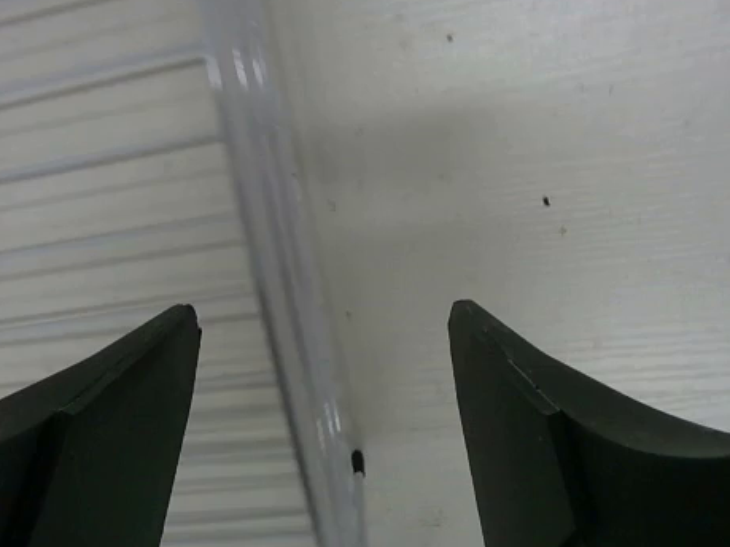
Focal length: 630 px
distance camera to the spot at pixel (31, 398): 9 cm
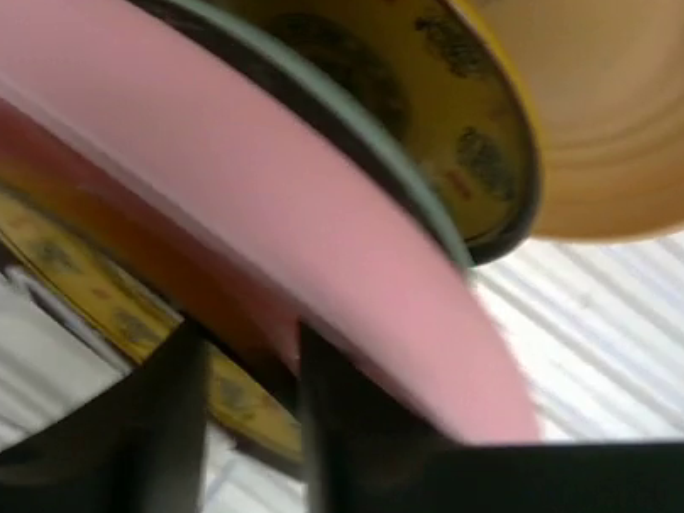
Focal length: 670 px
distance camera to the spot at pixel (578, 21): 17 cm
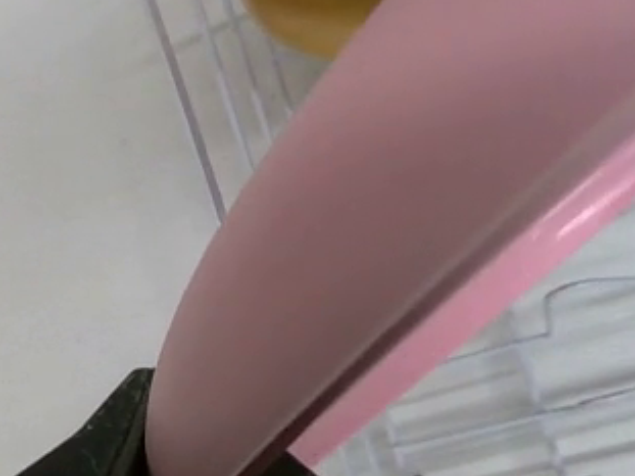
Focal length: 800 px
distance camera to the spot at pixel (325, 474): 38 cm
